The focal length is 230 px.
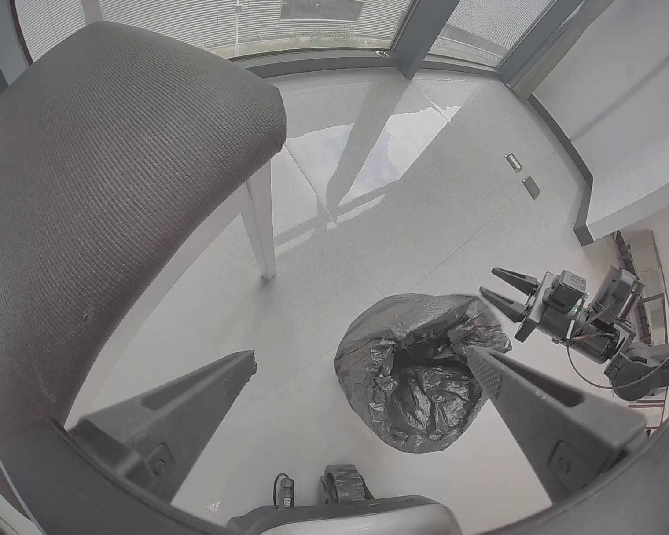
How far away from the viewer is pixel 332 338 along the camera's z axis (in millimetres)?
522

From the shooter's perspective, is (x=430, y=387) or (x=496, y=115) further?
(x=496, y=115)

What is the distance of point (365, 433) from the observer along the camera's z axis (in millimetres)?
481

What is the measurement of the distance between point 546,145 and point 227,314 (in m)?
2.361

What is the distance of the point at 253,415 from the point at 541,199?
1564mm

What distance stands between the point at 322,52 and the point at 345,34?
0.151 metres

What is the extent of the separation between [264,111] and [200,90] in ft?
0.136

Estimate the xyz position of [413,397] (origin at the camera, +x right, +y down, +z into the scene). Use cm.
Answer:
(13.3, 23.2, 35.9)

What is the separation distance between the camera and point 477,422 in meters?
0.545

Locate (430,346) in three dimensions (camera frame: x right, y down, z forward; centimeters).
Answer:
(16.0, 13.7, 36.1)

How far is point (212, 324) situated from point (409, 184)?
688mm

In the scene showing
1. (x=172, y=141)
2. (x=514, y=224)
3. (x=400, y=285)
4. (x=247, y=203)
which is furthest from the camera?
(x=514, y=224)

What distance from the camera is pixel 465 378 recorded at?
33.9cm

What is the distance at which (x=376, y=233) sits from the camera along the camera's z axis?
2.020 feet

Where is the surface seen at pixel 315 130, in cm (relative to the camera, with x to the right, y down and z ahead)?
(-6.7, -44.0, 65.5)

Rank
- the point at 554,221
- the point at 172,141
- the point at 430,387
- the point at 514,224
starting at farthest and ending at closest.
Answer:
the point at 554,221
the point at 514,224
the point at 430,387
the point at 172,141

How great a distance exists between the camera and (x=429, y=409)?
0.331 metres

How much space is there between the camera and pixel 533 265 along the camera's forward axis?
2.508 ft

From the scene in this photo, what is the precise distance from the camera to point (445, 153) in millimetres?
785

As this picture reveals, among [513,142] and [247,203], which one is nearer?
[247,203]

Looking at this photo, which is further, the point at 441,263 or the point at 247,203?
the point at 441,263

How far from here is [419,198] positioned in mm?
687

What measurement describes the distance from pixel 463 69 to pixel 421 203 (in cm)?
136.0
